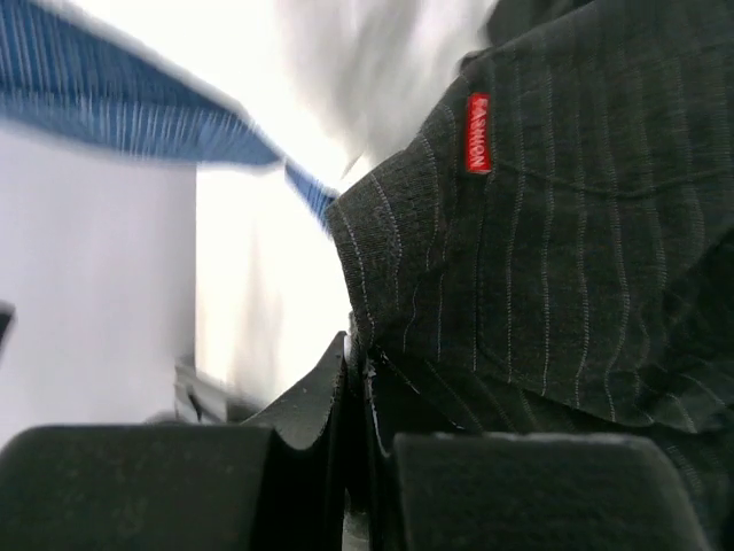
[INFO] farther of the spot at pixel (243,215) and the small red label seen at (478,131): spot at pixel (243,215)
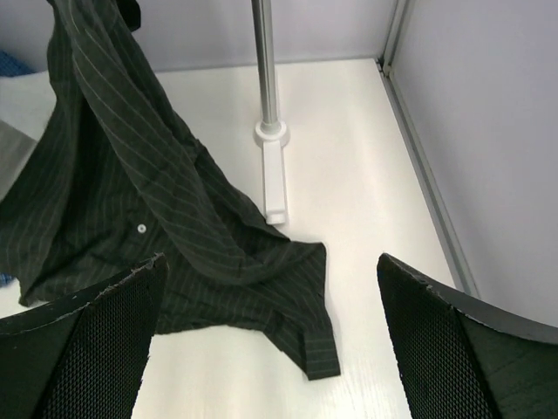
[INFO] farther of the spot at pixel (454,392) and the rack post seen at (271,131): rack post seen at (271,131)
